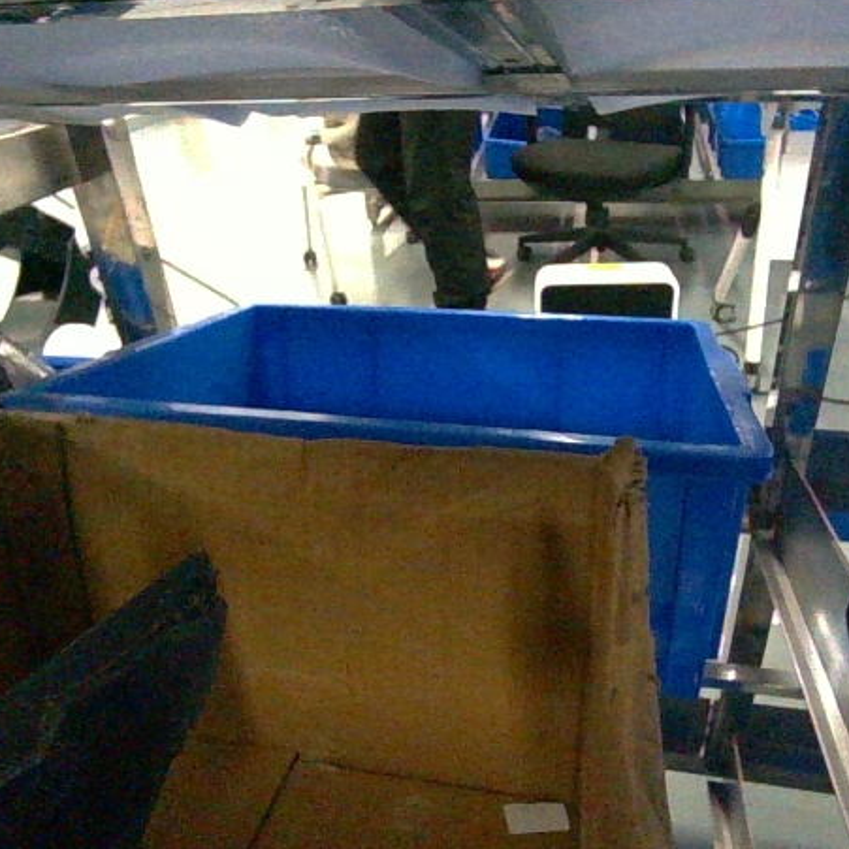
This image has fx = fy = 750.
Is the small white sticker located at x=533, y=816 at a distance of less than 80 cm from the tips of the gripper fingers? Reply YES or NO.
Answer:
YES
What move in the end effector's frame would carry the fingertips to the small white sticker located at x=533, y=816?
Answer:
right by 2.4 cm / down by 28.7 cm / forward by 14.1 cm
